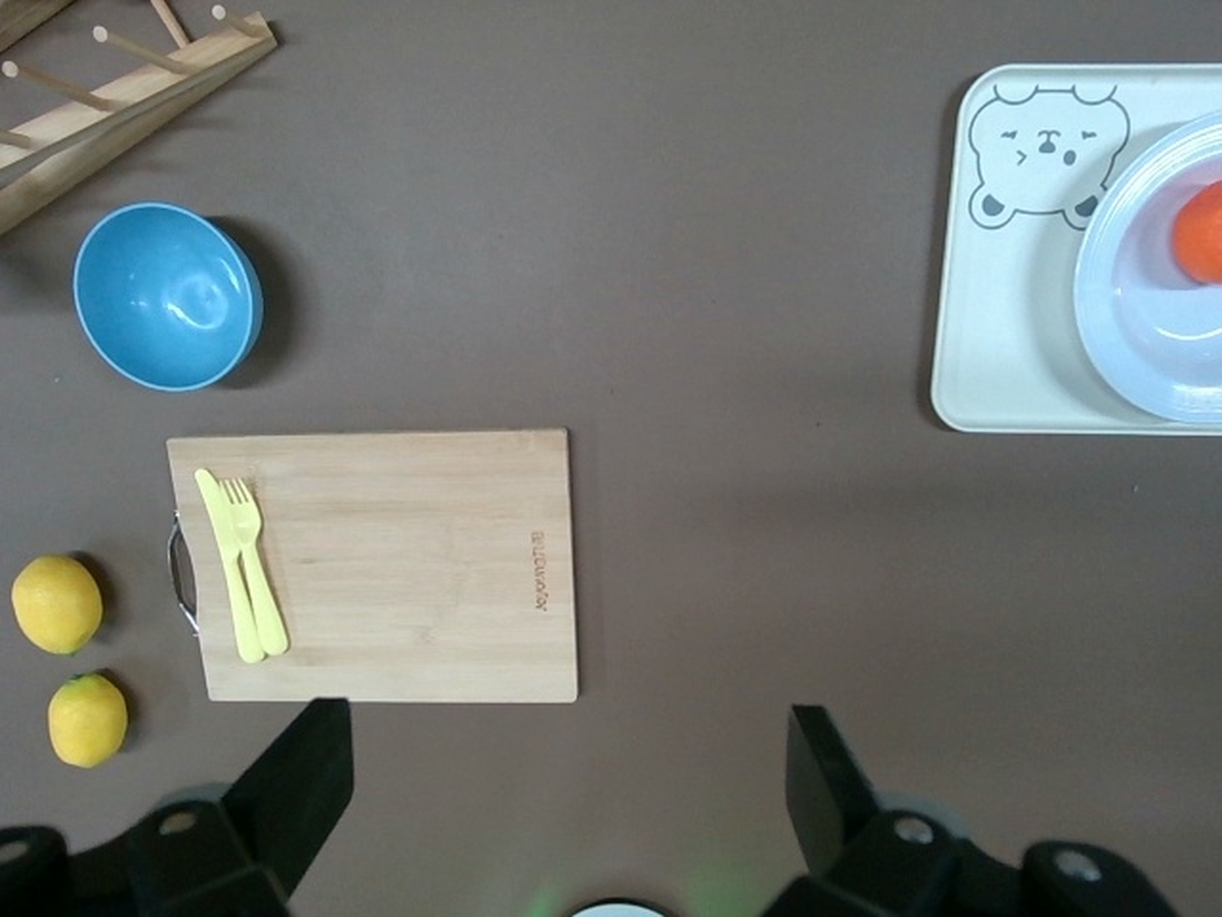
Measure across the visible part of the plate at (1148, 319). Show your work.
Real size ≈ 19.2 cm
Edges: (1148, 149), (1148, 409)
Apparent size = 409 − 149 = 260 px
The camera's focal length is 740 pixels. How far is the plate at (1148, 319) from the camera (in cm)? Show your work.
Distance from the camera = focal length × real size ÷ apparent size = 740 × 19.2 ÷ 260 = 54.6 cm
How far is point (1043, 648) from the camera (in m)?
0.624
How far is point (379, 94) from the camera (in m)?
0.551
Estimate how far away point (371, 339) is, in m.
0.591
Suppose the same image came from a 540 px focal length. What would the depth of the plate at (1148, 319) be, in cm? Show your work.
Distance from the camera = focal length × real size ÷ apparent size = 540 × 19.2 ÷ 260 = 39.9 cm
